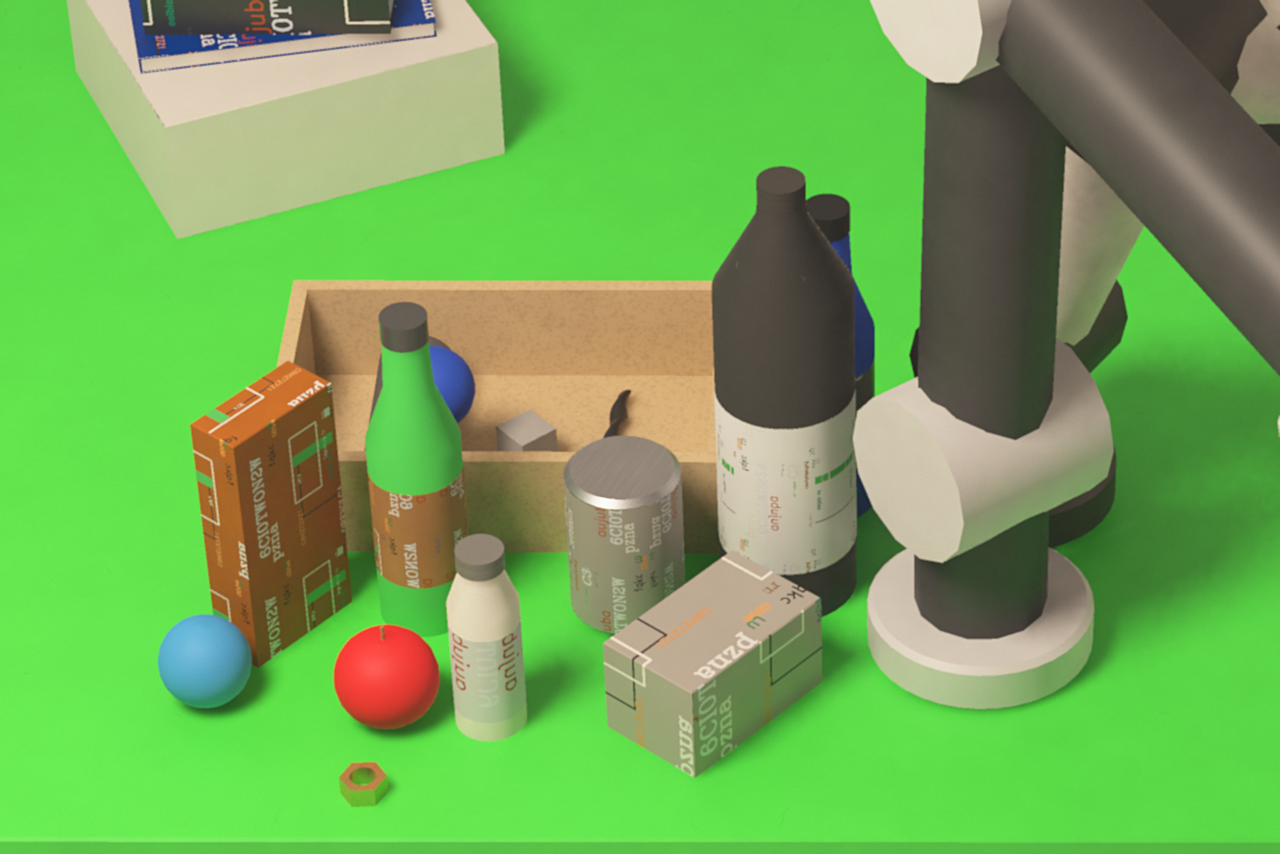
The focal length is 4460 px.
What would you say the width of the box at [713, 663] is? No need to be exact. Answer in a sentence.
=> My estimate is 0.1 m.
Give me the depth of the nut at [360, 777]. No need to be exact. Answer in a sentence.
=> The depth is 2.7 m.
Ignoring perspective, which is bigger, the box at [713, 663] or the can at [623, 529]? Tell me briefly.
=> The box, I'd say.
